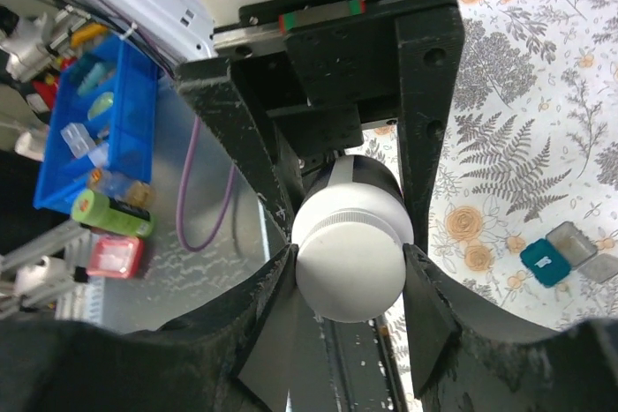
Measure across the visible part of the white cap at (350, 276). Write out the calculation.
Actual size ~ 4.1 cm
Opposite edges: (350, 209), (350, 321)
Size in pixels = 321 - 209 = 112 px
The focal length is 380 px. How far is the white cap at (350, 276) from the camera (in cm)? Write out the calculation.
Depth = focal length * actual size / size in pixels = 380 * 4.1 / 112 = 13.9 cm
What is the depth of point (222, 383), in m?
0.061
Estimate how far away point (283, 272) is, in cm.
11.3
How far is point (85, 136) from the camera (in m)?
0.745
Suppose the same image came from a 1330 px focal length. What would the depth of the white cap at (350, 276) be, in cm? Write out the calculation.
Depth = focal length * actual size / size in pixels = 1330 * 4.1 / 112 = 48.7 cm
